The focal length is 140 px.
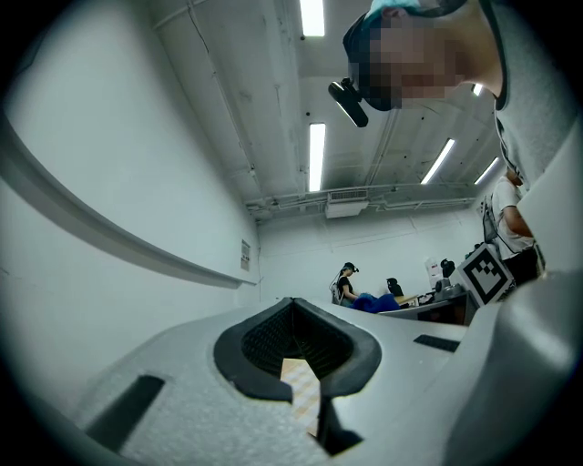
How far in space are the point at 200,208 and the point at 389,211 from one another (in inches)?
173.83

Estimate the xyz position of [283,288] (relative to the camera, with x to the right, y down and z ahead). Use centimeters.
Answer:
(-16.3, 128.3, 288.3)

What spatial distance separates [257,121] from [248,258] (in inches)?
93.99

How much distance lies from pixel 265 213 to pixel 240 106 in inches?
88.95

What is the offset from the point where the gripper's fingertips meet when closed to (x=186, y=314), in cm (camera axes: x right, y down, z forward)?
(-106.3, 79.1, 94.5)

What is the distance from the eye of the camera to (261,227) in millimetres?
3572

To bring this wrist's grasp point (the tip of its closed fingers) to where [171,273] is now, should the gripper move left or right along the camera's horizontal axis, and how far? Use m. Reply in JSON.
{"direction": "left", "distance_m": 1.133}

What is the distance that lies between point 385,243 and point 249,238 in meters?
3.333

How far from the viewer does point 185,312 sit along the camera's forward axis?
105.4 cm

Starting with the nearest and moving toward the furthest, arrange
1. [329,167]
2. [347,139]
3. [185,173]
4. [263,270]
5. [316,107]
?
1. [185,173]
2. [316,107]
3. [347,139]
4. [329,167]
5. [263,270]

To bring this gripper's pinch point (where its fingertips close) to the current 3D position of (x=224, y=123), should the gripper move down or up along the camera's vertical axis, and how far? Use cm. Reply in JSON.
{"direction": "up", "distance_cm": 148.7}

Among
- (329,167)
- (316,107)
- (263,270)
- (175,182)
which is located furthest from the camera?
(263,270)

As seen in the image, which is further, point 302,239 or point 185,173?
point 302,239

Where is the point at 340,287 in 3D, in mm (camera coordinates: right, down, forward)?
(886, 1019, 2299)

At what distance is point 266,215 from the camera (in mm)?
3361

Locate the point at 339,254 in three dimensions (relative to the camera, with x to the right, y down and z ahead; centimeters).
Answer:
(114.0, 55.7, 311.9)

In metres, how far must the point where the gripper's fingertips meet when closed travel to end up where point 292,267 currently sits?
3.074

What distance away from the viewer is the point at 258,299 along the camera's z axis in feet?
8.928

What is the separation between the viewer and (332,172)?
2823mm

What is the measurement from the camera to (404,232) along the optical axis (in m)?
3.151

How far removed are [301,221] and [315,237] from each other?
566mm

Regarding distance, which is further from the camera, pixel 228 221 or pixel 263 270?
pixel 263 270

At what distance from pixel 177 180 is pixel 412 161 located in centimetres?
479.0

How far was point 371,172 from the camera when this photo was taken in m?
2.754

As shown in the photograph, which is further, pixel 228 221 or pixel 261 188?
pixel 261 188

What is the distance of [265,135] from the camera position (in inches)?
73.58

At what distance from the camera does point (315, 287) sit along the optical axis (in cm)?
285.1
